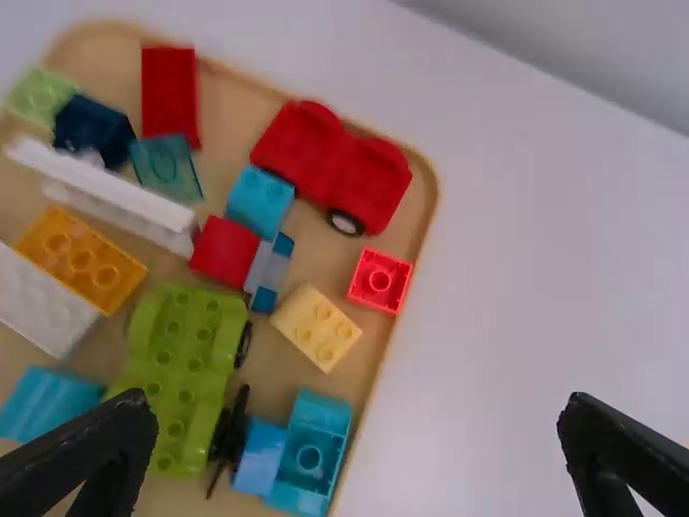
From the lens, the surface at column 252, row 313 is about 25.2cm away.
The surface at column 252, row 313 and the surface at column 295, row 303 sit about 3.0cm from each other.
The picture puts the surface at column 349, row 275 at a depth of 26.8cm.
